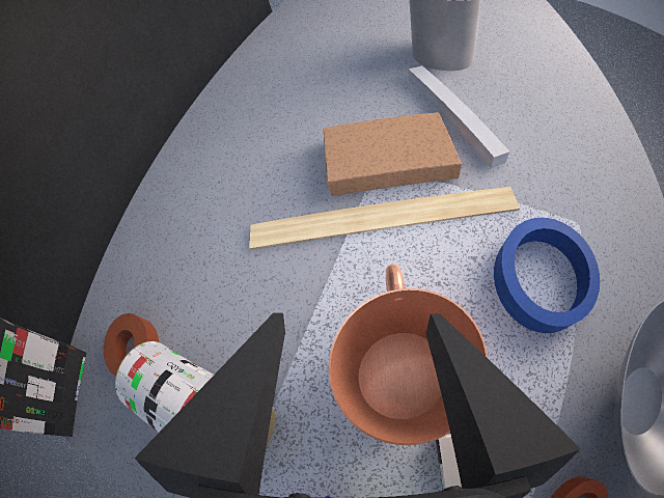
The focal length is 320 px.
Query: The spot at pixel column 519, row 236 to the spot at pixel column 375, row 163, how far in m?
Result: 0.150
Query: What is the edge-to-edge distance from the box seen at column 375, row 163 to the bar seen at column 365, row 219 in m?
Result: 0.020
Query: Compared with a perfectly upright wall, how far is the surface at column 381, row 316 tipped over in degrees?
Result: 5
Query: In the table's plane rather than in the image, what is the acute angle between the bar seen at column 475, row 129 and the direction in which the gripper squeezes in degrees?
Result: 69
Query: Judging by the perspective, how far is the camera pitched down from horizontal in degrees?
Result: 61
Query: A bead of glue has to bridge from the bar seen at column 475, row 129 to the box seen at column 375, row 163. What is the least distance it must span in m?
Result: 0.021
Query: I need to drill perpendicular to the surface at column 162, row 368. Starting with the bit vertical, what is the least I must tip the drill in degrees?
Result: 39
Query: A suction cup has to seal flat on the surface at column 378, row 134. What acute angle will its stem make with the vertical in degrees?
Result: 0
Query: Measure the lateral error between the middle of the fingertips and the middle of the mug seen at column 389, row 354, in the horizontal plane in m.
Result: 0.030
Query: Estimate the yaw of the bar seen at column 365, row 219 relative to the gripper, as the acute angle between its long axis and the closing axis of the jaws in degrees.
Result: 5
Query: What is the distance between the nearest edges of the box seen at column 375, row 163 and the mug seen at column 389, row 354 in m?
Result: 0.109
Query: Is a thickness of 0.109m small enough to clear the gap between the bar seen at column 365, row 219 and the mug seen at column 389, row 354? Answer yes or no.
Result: no
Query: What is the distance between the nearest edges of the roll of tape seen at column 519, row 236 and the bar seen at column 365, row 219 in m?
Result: 0.024
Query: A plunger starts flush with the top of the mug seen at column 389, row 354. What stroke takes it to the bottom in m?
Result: 0.081
